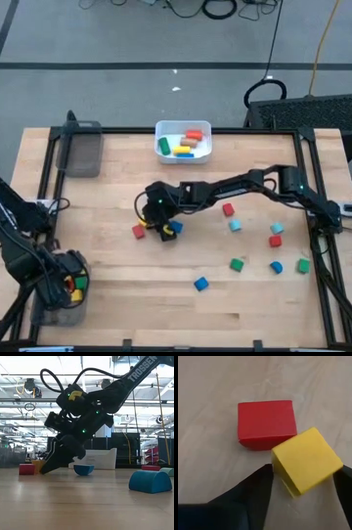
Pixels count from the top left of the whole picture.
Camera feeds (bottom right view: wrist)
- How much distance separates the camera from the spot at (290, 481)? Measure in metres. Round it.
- 0.08 m
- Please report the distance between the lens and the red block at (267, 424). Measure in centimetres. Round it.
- 10 cm
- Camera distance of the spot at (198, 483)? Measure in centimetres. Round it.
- 11 cm
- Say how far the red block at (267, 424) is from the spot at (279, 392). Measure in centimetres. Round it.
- 5 cm
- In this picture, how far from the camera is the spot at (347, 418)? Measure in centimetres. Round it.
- 13 cm
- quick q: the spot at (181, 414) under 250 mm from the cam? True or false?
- true
